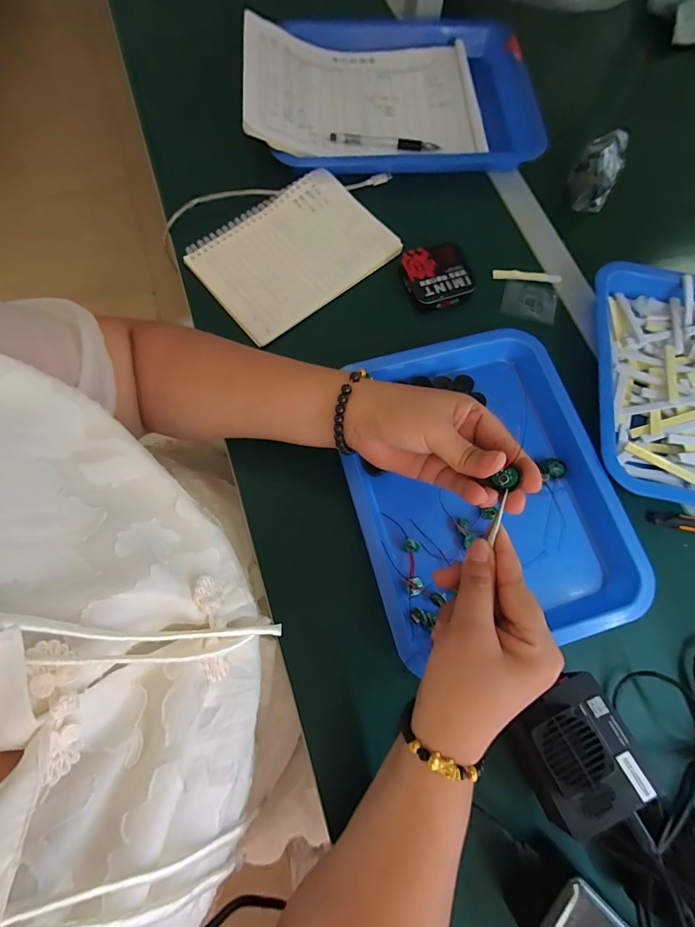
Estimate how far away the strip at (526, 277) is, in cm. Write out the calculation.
Edges: (491, 274), (561, 280)
True size: about 8.0 cm
Size in pixels = sqrt((561 - 491)^2 + (280 - 274)^2) = 70 px
Focal length: about 390 px
Depth = focal length * true size / size in pixels = 390 * 8.0 / 70 = 44.6 cm
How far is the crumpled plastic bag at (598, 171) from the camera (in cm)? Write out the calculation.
Edges: (620, 129), (574, 211)
True size: about 11.4 cm
Size in pixels = sqrt((620 - 574)^2 + (211 - 129)^2) = 94 px
Depth = focal length * true size / size in pixels = 390 * 11.4 / 94 = 47.3 cm
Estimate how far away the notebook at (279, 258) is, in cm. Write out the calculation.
Edges: (217, 303), (362, 205)
True size: about 19.4 cm
Size in pixels = sqrt((362 - 217)^2 + (303 - 205)^2) = 175 px
Depth = focal length * true size / size in pixels = 390 * 19.4 / 175 = 43.2 cm
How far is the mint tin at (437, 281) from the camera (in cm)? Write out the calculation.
Edges: (400, 276), (473, 276)
True size: about 8.1 cm
Size in pixels = 473 - 400 = 73 px
Depth = focal length * true size / size in pixels = 390 * 8.1 / 73 = 43.3 cm
